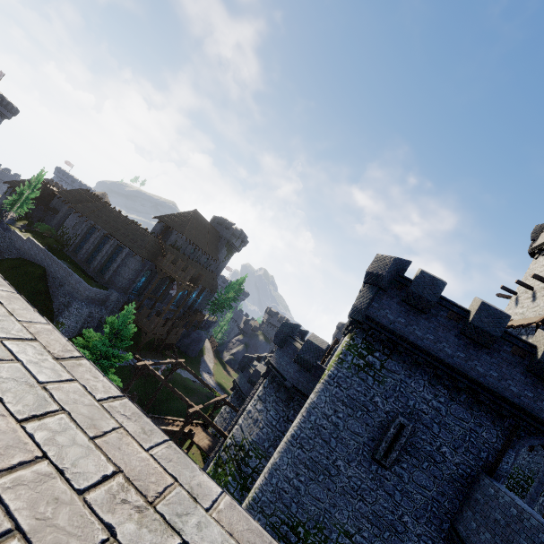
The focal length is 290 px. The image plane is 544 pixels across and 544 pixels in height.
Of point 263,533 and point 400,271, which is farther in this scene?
point 400,271

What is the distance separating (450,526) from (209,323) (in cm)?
5714

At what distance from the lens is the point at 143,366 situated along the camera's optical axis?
24737 mm

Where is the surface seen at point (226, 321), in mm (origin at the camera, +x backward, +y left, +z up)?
(-76505, 12269, -13273)

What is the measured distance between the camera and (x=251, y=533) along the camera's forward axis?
4.17 ft

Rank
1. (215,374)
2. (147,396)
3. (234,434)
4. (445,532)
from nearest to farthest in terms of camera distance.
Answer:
(445,532)
(234,434)
(147,396)
(215,374)

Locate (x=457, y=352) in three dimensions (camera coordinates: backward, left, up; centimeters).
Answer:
(-1381, -894, -391)

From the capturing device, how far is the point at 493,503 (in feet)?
36.3

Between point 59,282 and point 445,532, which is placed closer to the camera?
point 445,532

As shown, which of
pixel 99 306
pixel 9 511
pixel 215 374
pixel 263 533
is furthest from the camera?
pixel 215 374

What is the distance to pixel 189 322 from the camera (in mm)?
55475

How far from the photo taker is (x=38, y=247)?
123 feet

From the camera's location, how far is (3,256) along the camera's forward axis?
1494 inches

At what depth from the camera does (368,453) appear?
1389cm

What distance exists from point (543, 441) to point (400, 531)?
7.51 meters

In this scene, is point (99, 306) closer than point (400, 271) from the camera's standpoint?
No

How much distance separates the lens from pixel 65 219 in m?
47.9

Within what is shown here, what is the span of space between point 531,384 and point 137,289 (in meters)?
43.5

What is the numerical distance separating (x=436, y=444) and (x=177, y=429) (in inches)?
780

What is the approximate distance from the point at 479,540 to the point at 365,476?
4.47m

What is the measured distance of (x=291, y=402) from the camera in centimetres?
1919

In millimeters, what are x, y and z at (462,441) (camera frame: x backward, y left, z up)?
(-13260, -8869, -7892)

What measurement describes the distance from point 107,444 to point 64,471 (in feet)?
0.76
